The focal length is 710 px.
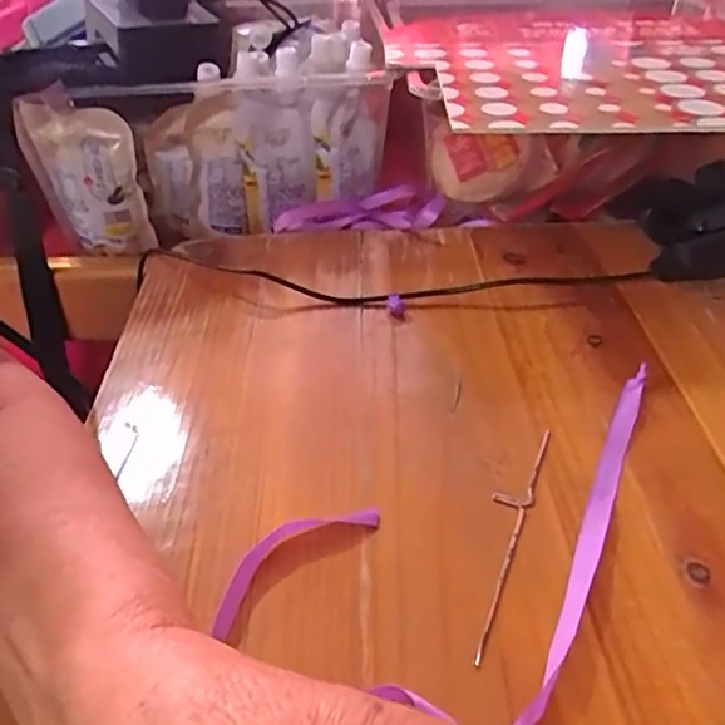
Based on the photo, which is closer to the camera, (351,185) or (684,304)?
(684,304)

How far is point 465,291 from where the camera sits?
16.80 inches

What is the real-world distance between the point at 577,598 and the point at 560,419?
10.0 centimetres

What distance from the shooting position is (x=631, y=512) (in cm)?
29.9

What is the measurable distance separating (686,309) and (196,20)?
39.4 centimetres

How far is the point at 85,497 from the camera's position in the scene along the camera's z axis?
0.231m

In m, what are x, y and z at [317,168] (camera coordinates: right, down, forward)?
(-0.034, -0.149, 0.538)

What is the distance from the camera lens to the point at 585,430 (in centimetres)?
34.0

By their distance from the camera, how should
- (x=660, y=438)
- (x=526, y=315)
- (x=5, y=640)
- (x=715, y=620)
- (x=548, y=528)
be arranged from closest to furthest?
(x=5, y=640) → (x=715, y=620) → (x=548, y=528) → (x=660, y=438) → (x=526, y=315)

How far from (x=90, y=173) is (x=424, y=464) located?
0.367 m

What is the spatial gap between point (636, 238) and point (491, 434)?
23.1cm

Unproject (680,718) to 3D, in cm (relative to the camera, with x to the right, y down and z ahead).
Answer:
(10.3, 11.5, 23.3)

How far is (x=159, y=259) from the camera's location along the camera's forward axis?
19.45 inches

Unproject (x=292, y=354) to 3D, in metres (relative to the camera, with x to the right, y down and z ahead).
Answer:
(-0.039, -0.005, 0.395)

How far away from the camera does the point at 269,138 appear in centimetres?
52.3

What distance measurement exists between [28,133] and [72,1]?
109 mm

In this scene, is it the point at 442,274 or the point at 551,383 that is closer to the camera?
the point at 551,383

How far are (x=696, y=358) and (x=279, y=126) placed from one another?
1.090 feet

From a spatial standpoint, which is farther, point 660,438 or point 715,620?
point 660,438

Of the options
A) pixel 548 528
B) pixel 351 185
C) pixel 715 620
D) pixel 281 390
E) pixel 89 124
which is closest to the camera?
pixel 715 620

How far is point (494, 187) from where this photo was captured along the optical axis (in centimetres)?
53.3

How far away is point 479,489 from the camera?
31.0 cm

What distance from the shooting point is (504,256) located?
18.76 inches
